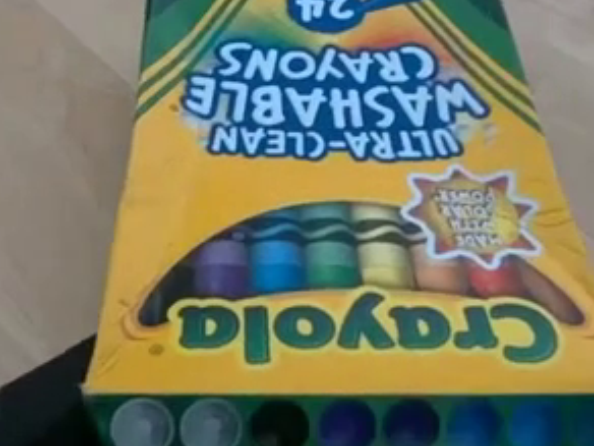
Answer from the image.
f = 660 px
range the spot at pixel [477, 379] to the spot at pixel [51, 141] (millimeters): 101
the spot at pixel [151, 133] depth (from camera) (millimeters): 97
camera-to-spot at pixel [55, 418] distance (millimeters): 69
more distant: the spot at pixel [552, 1] or the spot at pixel [277, 400]: spot at pixel [552, 1]
viewer distance to the spot at pixel [51, 141] (millimeters): 136
viewer distance to the spot at pixel [192, 233] (millimeters): 86
depth at the spot at pixel [477, 379] (millimeters): 72
